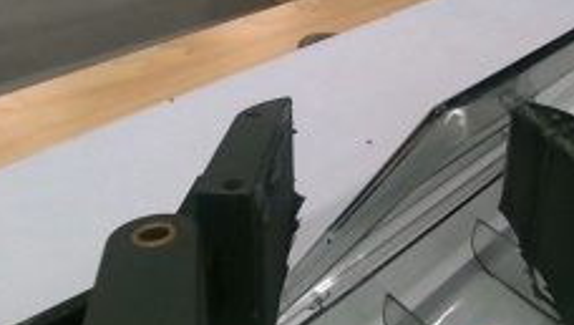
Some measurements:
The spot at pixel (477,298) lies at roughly 23.0 cm from the camera.
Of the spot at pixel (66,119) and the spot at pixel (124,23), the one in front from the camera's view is the spot at pixel (66,119).
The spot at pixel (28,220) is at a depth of 27.0 cm.
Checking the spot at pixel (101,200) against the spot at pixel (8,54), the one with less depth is the spot at pixel (101,200).
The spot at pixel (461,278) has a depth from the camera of 23.8 cm.
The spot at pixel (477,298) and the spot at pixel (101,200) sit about 18.3 cm from each other.
